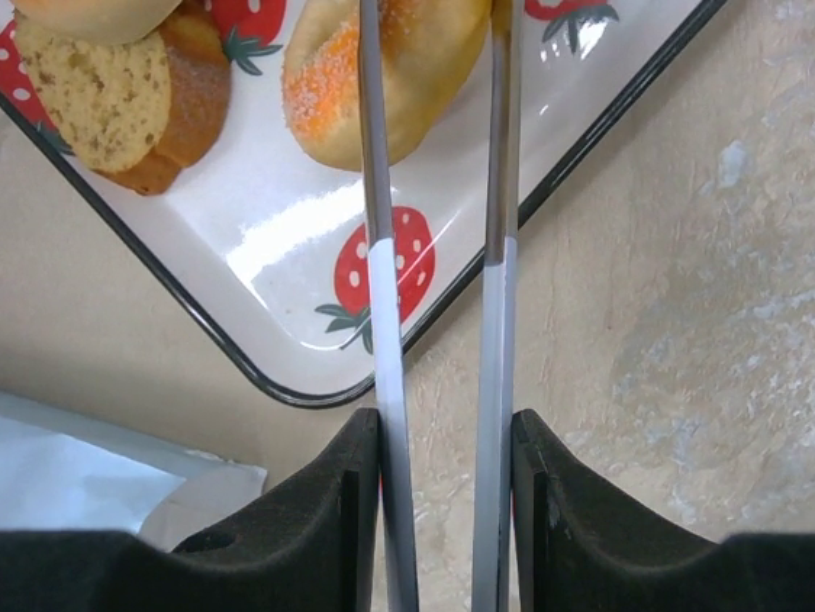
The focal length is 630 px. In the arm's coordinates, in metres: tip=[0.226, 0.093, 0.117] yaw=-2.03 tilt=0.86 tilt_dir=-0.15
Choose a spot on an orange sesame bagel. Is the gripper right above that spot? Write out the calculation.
Orange sesame bagel: pixel (432, 29)
Going straight down, the gripper lands at: (540, 373)
Offset right in the image ≈ -0.022 m
Offset up in the image ≈ 0.113 m
Image right, in the arm's axes = (cos(yaw), sin(yaw)) = (cos(-2.03), sin(-2.03)) = (-0.443, -0.896)
Image up, in the arm's axes = (-sin(yaw), cos(yaw)) = (0.896, -0.443)
Move = offset right × image right + offset up × image up = -0.022 × (-0.443, -0.896) + 0.113 × (0.896, -0.443) = (0.111, -0.030) m
Goal = tip + move = (0.226, 0.093) + (0.111, -0.030) = (0.337, 0.063) m
Distance to move = √(0.111² + (-0.030)²) = 0.115 m
Lined up (within 0.02 m)? 0.115 ≥ 0.02, so no
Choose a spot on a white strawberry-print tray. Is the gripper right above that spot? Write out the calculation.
White strawberry-print tray: pixel (250, 242)
Going straight down, the gripper lands at: (540, 373)
Offset right in the image ≈ -0.127 m
Offset up in the image ≈ 0.054 m
Image right, in the arm's axes = (cos(yaw), sin(yaw)) = (cos(-2.03), sin(-2.03)) = (-0.443, -0.896)
Image up, in the arm's axes = (-sin(yaw), cos(yaw)) = (0.896, -0.443)
Move = offset right × image right + offset up × image up = -0.127 × (-0.443, -0.896) + 0.054 × (0.896, -0.443) = (0.105, 0.090) m
Goal = tip + move = (0.226, 0.093) + (0.105, 0.090) = (0.331, 0.183) m
Distance to move = √(0.105² + 0.090²) = 0.138 m
Lined up (within 0.02 m)? 0.138 ≥ 0.02, so no
